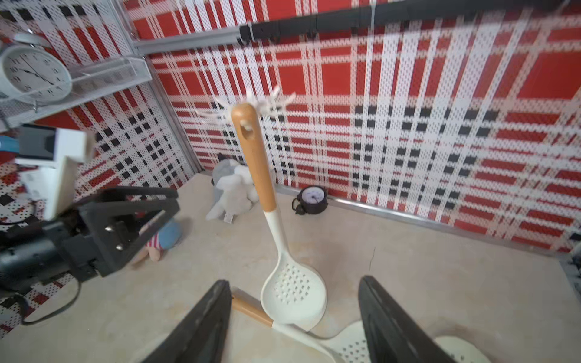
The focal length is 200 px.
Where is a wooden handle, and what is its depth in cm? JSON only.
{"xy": [245, 117], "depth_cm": 17.3}
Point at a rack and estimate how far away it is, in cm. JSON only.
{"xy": [101, 78], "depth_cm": 55.2}
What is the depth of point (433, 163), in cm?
50.0
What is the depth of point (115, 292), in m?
0.525
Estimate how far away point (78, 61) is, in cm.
55.4
